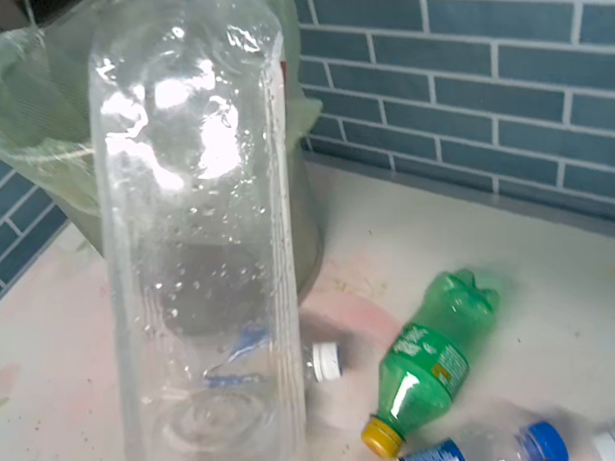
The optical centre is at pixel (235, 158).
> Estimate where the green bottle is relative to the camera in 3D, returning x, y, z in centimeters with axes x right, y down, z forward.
(13.2, 13.4, 41.9)
